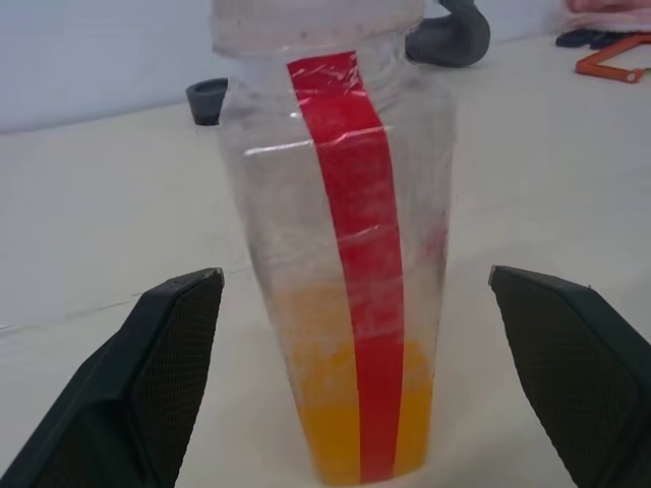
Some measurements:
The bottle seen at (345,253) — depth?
approx. 8.1 centimetres

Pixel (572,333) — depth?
approx. 7.1 centimetres

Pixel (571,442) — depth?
approx. 7.2 centimetres

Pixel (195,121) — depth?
approx. 48.1 centimetres

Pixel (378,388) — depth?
approx. 11.0 centimetres

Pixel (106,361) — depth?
approx. 6.2 centimetres

